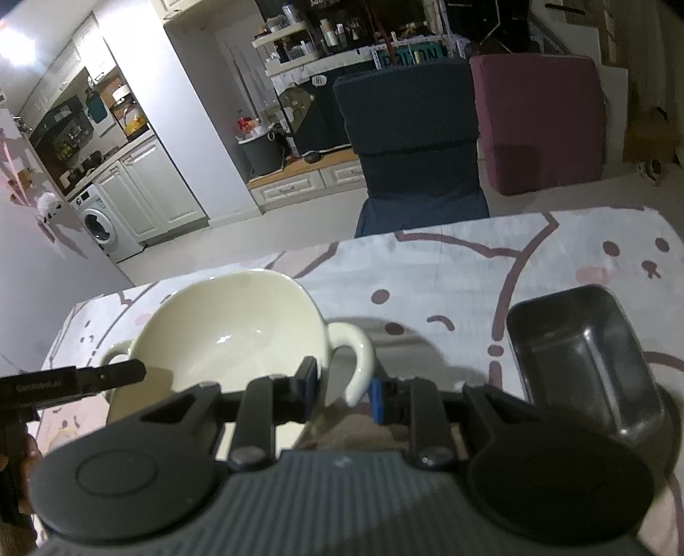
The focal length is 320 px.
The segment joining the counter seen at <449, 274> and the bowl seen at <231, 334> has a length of 22 centimeters.
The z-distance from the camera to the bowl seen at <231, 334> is 22 centimeters.
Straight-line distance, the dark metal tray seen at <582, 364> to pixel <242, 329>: 27 centimeters.
